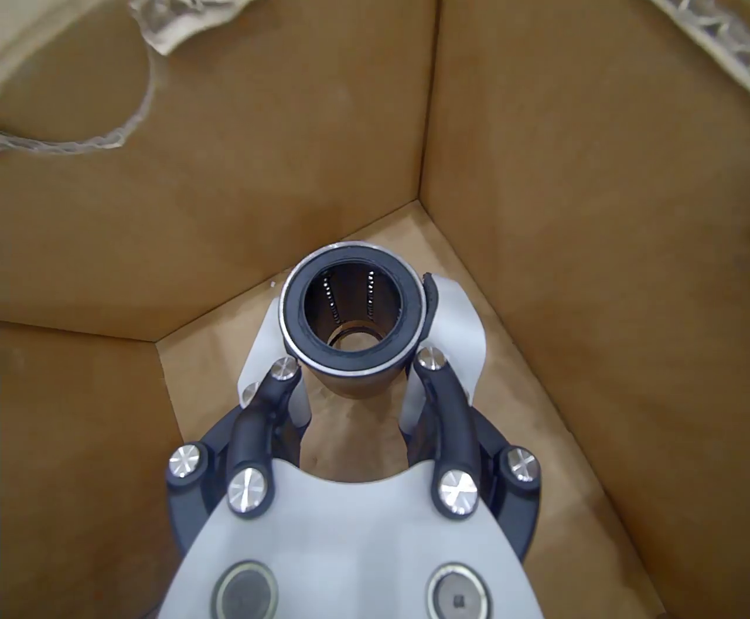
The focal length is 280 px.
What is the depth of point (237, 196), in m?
0.118
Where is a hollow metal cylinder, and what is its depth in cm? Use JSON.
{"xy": [353, 306], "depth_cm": 12.4}
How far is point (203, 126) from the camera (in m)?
0.086
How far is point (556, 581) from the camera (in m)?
0.129
